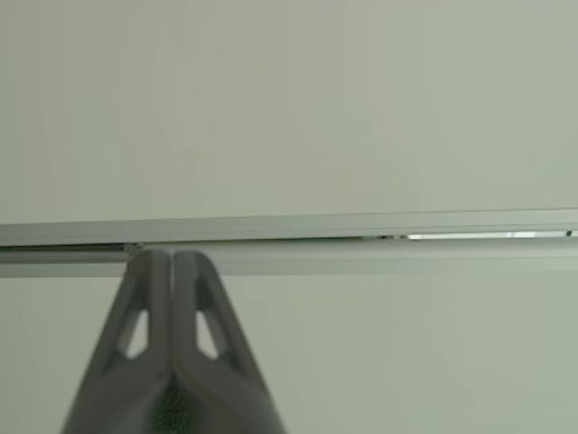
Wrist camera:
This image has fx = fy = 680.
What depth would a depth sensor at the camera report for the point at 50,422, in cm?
79.4 cm.

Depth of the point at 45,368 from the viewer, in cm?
78.1 cm.

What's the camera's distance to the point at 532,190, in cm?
75.5 cm.

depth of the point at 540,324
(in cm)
81.0 cm.

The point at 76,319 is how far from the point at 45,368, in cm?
8.1 cm.

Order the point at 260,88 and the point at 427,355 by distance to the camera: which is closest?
The point at 260,88.

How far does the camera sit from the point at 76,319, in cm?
76.2 cm.

